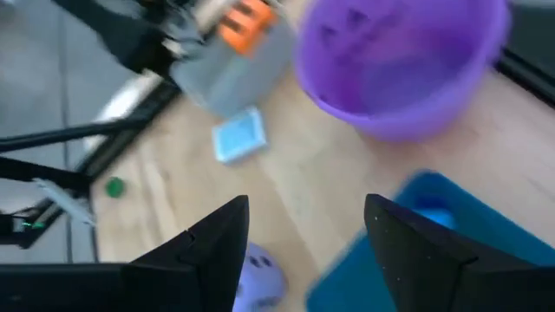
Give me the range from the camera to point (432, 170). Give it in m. I'd estimate 0.309m.
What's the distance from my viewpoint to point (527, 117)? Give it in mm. Looks like 276mm.
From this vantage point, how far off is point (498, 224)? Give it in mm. I'd say 229mm.
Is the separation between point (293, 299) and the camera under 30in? Yes
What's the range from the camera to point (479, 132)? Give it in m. I'd say 0.295m.
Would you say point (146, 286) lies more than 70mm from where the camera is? No
